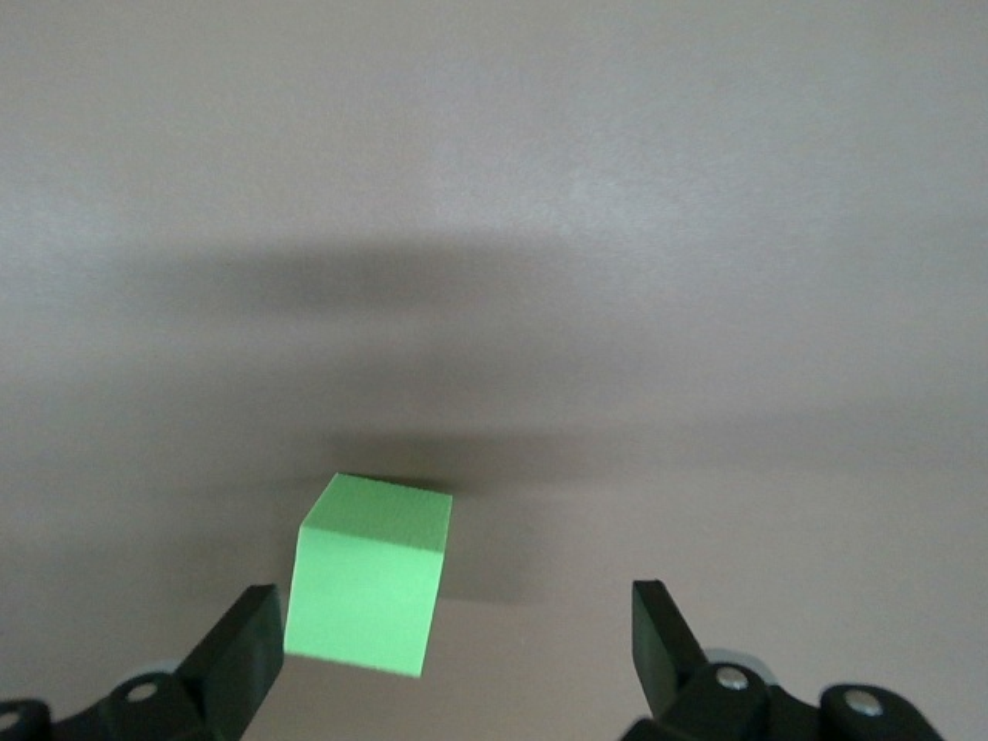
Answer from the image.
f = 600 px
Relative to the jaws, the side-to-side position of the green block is 41 mm to the left.
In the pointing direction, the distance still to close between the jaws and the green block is 85 mm.
